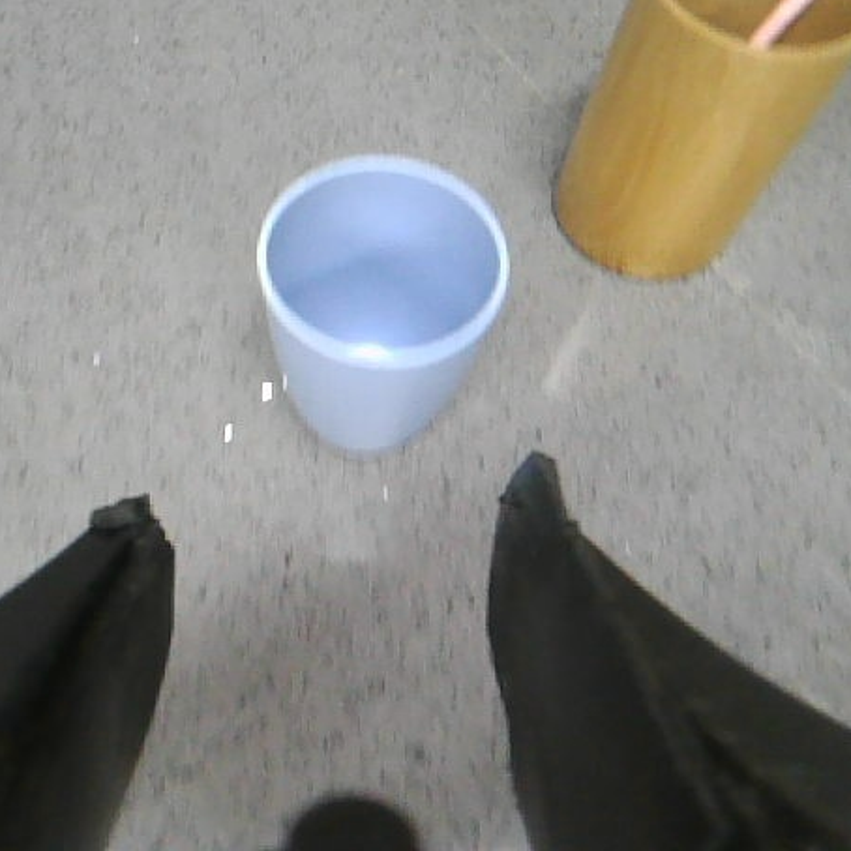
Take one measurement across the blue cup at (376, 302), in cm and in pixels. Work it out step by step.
Physical span ≈ 7.4 cm
Edge pixels: (269, 325), (506, 275)
Span in the image = √((506 − 269)² + (325 − 275)²) = 242 px
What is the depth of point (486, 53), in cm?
47.8
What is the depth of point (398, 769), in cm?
31.1
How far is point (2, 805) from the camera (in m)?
0.070
